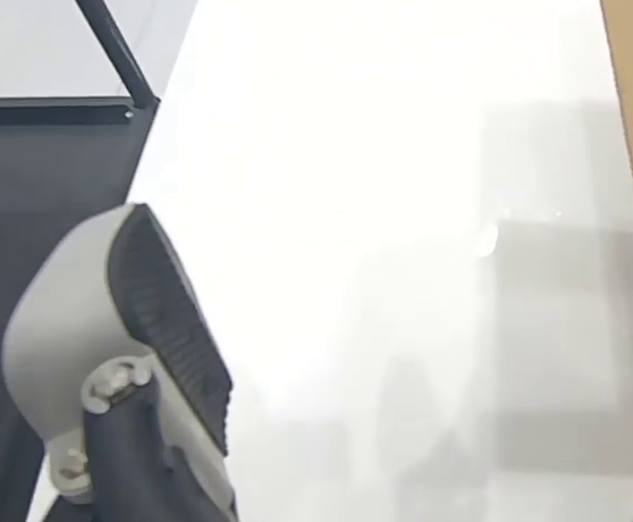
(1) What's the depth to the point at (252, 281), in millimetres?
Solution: Its depth is about 308 mm.
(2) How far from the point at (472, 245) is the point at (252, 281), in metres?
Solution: Looks like 0.123 m.
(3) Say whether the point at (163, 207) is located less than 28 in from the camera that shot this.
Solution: Yes
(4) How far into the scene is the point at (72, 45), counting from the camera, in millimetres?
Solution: 1404 mm.
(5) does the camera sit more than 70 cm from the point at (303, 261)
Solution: No
